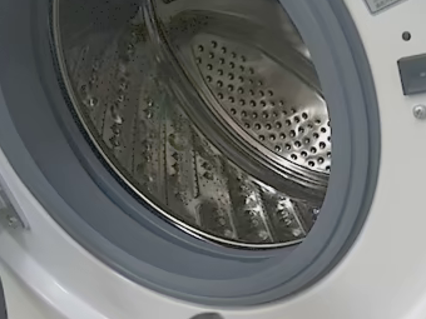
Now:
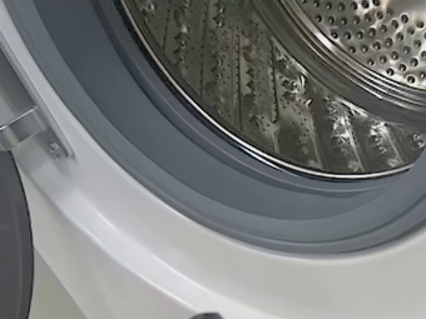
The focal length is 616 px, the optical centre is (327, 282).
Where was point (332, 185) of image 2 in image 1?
[245, 252]
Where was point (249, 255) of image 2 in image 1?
[178, 308]
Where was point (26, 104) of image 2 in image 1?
out of view
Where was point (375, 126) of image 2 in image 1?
[281, 202]
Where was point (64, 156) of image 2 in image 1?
[20, 228]
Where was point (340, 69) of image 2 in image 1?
[252, 153]
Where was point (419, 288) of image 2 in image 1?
out of view
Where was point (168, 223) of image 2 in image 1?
[109, 282]
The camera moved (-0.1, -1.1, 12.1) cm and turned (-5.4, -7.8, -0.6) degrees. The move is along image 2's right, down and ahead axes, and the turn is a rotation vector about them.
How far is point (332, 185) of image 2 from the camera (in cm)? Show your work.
Match in image 1: (245, 252)
Lens distortion: small
With the camera's turn undone = (245, 252) rotated by (5.4, 7.8, 0.6) degrees = (330, 193)
Disparity in y = 193 - 185 = 8 px, too small to triangulate
Estimated depth ≈ 43.6 cm
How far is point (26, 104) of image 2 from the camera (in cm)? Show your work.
Match in image 1: out of view, so can't triangulate
Estimated depth ≈ 44.8 cm
